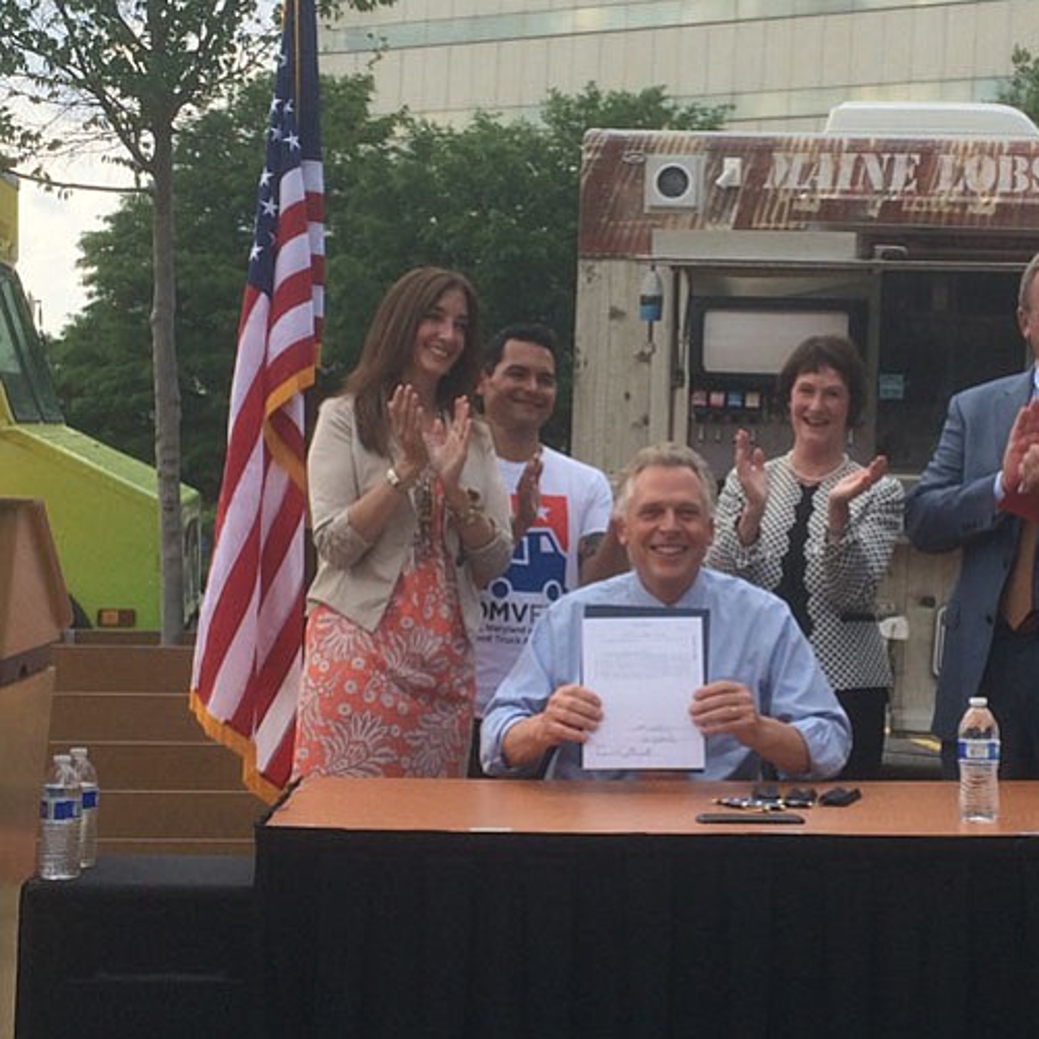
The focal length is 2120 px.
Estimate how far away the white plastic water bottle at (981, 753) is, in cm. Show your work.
Edges: (978, 696), (978, 824)
Actual span ~ 24.2 cm
Span in pixels = 824 - 696 = 128 px
Distance = focal length * actual span / span in pixels = 2120 * 24.2 / 128 = 400.8 cm
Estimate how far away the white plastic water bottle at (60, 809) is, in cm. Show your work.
Edges: (60, 753), (59, 881)
Actual span ~ 23.9 cm
Span in pixels = sqrt((60 - 59)**2 + (881 - 753)**2) = 128 px
Distance = focal length * actual span / span in pixels = 2120 * 23.9 / 128 = 395.8 cm
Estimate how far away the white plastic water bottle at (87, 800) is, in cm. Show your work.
Edges: (82, 746), (94, 865)
Actual span ~ 23.2 cm
Span in pixels = sqrt((94 - 82)**2 + (865 - 746)**2) = 120 px
Distance = focal length * actual span / span in pixels = 2120 * 23.2 / 120 = 409.9 cm
